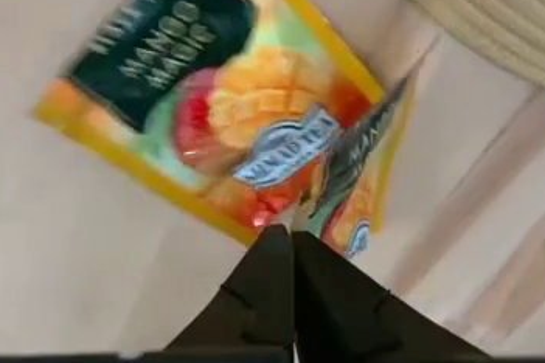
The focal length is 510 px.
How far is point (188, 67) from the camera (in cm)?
12.7
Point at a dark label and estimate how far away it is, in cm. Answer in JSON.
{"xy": [177, 31], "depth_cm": 12.1}
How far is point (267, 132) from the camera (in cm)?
14.0
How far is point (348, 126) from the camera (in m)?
0.144
